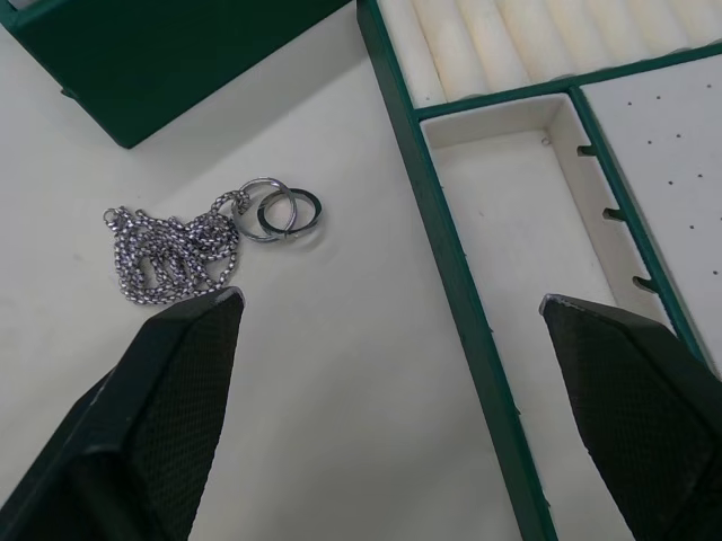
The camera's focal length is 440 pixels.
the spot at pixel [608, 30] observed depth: 14.5 centimeters
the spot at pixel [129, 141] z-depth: 15.3 centimeters
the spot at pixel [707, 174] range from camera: 12.9 centimeters
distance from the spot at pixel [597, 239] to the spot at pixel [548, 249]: 1.5 centimeters
